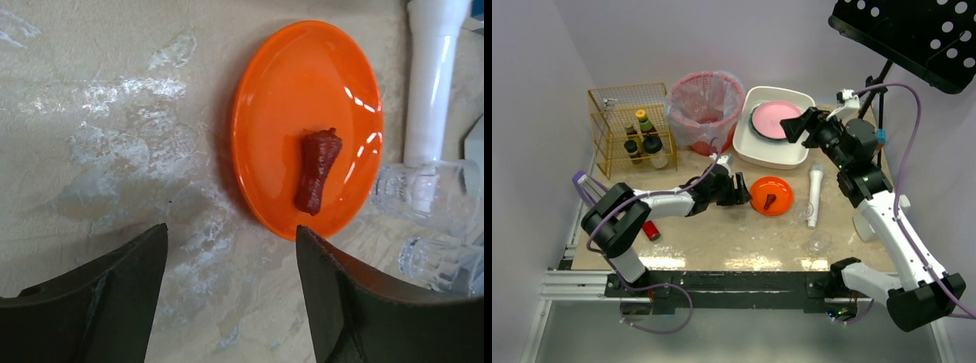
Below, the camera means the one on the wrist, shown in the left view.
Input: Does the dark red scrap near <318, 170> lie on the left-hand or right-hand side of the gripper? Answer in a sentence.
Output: Relative to the end effector, the dark red scrap near <318, 170> falls on the right.
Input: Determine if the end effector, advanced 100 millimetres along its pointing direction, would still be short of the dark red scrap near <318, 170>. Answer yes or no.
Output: No.
